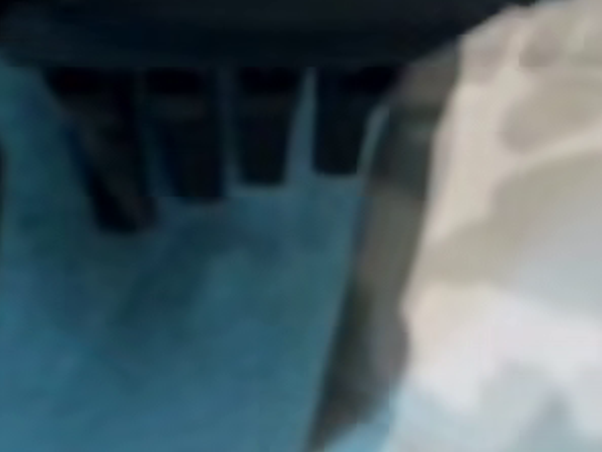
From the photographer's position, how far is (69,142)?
0.127m

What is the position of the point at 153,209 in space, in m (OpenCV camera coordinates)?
(-0.033, -0.004, 0.133)

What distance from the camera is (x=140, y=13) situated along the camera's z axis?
6.4 centimetres

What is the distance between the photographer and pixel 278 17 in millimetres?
68

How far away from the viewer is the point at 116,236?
0.506 ft

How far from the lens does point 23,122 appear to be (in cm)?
12.6

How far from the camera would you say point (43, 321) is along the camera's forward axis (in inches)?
6.27

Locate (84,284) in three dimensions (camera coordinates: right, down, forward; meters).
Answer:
(-0.058, 0.016, 0.161)

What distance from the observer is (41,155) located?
13.1 cm

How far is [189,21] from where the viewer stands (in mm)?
66

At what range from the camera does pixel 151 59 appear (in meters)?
0.074
